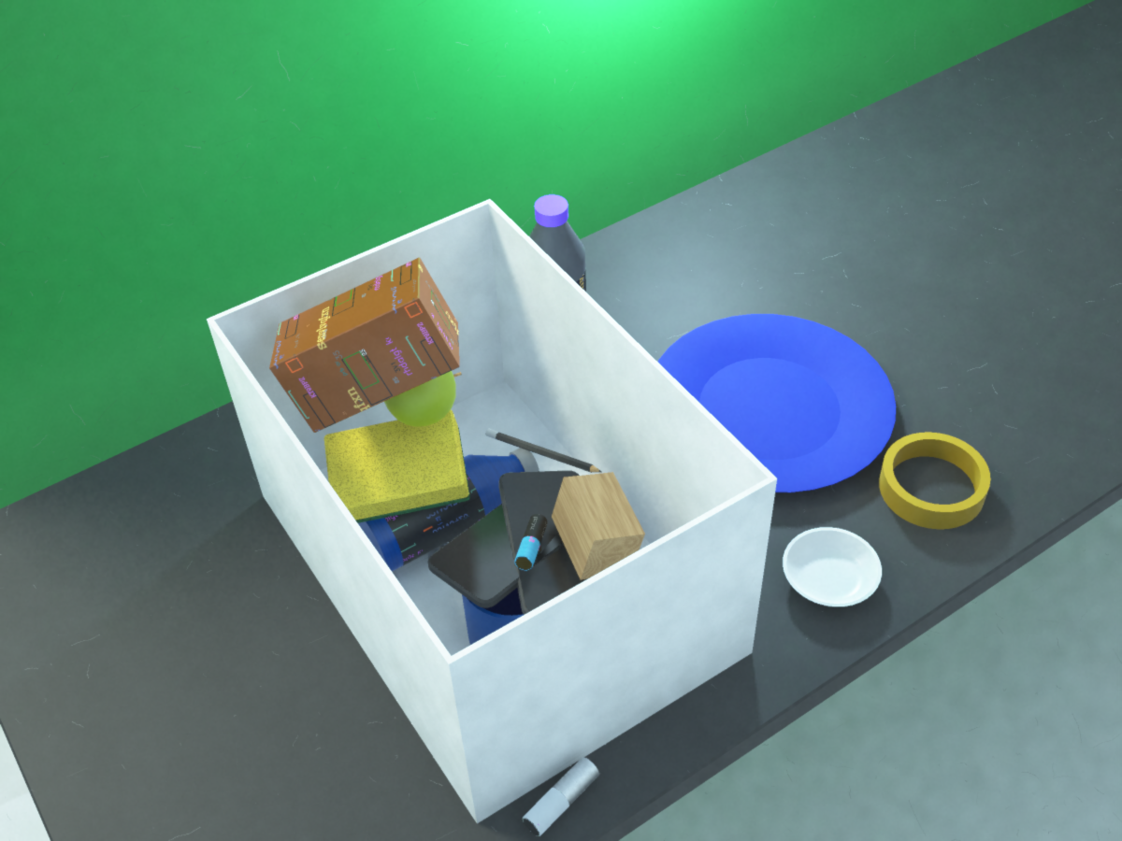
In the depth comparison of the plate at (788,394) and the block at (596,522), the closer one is the block.
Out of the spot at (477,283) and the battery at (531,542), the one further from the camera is the spot at (477,283).
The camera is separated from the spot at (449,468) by 104.8 cm.
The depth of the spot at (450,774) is 96.0 cm.
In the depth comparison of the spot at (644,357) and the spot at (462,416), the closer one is the spot at (644,357).
